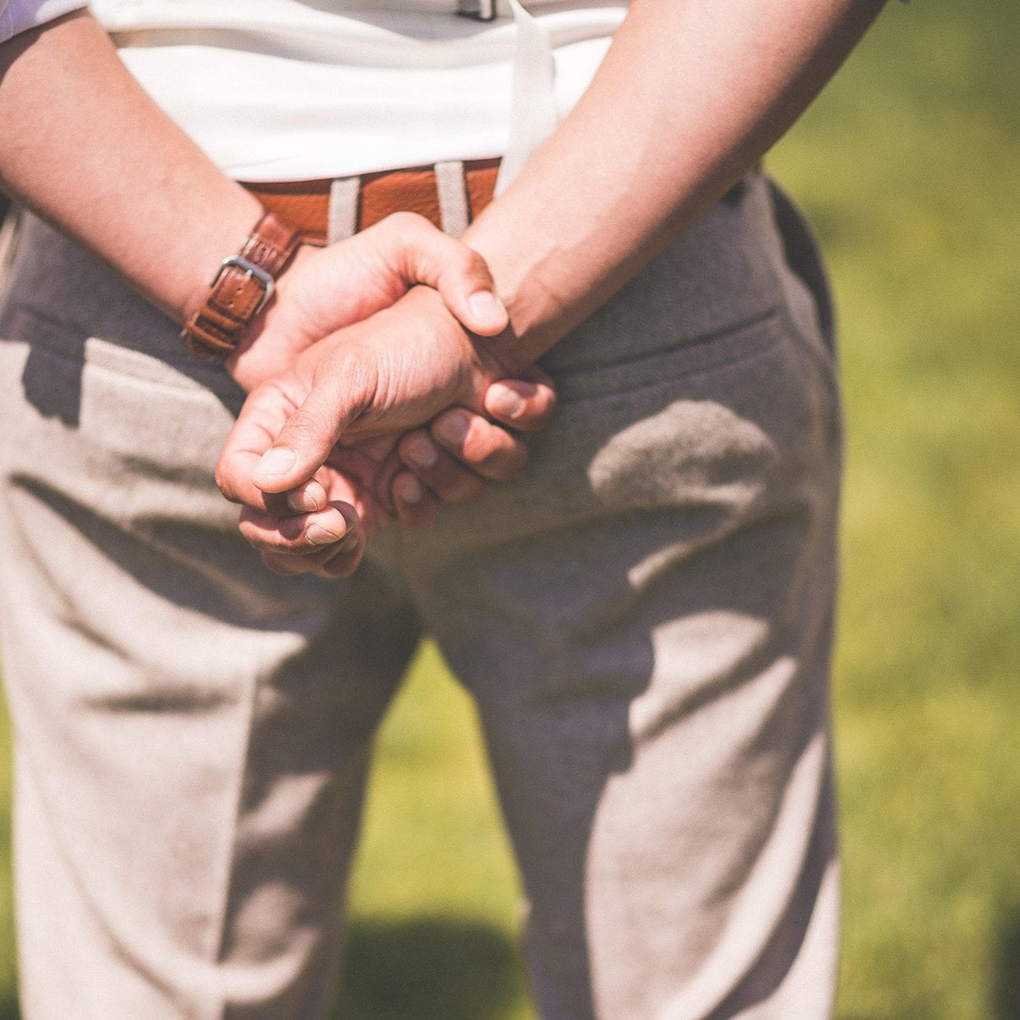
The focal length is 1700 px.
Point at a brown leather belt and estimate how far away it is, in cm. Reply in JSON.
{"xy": [374, 196], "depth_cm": 73.9}
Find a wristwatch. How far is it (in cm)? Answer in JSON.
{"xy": [241, 289], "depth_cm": 71.9}
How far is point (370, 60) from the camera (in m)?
0.73
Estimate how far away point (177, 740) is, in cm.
81.0
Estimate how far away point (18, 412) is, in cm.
78.3
